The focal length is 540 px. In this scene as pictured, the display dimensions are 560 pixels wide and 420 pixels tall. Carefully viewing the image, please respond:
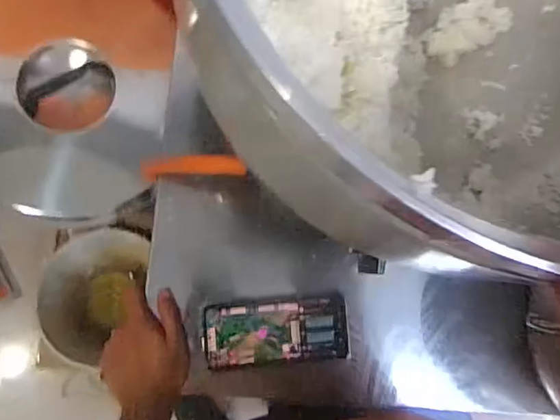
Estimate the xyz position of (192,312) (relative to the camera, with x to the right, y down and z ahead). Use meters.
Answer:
(-0.098, 0.114, 0.597)

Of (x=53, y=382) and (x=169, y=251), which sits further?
(x=53, y=382)

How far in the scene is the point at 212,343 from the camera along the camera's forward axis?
59.3 centimetres

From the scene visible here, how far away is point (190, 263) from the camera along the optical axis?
0.606m

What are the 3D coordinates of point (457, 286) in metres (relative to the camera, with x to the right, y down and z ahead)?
(0.202, 0.087, 0.611)

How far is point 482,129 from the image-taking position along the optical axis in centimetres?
46.2

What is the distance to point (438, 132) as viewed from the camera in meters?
0.460

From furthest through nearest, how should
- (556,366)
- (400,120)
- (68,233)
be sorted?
(68,233) > (556,366) > (400,120)

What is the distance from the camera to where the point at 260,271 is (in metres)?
0.610

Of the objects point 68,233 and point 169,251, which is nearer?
point 169,251

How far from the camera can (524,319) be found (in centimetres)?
58.5

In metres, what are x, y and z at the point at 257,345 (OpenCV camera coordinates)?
(-0.026, 0.151, 0.598)

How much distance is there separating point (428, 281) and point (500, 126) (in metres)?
0.221

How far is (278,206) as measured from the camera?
0.608m

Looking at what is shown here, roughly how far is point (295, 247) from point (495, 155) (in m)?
0.245

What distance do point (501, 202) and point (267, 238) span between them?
10.55 inches

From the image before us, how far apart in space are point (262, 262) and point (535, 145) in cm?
30.4

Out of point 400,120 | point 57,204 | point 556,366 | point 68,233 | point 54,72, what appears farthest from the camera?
point 57,204

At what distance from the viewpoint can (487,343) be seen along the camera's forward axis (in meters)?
0.626

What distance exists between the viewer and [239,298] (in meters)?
0.604

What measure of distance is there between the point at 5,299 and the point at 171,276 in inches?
38.35

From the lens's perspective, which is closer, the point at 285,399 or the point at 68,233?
the point at 285,399

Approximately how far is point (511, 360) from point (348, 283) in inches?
8.30
